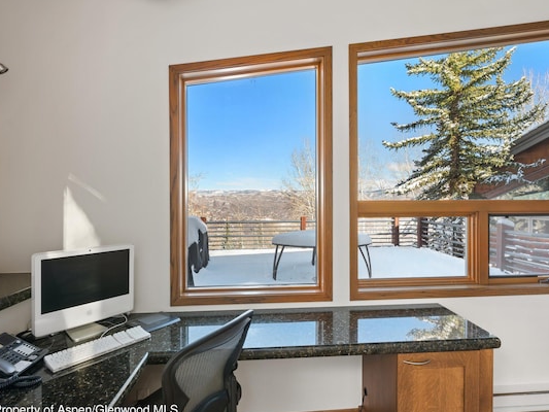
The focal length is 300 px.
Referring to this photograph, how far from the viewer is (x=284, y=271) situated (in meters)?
2.06

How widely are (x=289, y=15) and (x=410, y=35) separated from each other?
782mm

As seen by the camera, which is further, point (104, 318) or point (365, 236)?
point (365, 236)

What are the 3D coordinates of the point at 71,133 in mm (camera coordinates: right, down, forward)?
(-1244, -446, 1893)

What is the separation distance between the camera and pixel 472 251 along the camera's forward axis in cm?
207

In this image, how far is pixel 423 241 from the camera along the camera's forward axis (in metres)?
2.07

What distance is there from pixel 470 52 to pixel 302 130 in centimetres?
129

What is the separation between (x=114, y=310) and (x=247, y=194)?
3.36ft

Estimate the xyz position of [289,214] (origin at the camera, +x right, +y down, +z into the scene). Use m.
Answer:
(0.11, 0.06, 2.05)

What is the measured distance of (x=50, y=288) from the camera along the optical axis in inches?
55.8

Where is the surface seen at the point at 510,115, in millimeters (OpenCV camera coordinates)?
(1669, -636, 2092)

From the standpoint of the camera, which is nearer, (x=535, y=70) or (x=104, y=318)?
(x=104, y=318)

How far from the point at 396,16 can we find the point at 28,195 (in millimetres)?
2541

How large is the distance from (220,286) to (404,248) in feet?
4.23

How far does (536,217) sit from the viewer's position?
6.88 feet

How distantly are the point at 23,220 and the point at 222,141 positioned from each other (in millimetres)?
1298

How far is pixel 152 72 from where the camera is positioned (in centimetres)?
191

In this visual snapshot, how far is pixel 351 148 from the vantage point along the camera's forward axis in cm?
192

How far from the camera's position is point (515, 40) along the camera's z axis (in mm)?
2021

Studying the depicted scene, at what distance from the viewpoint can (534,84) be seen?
2102 millimetres
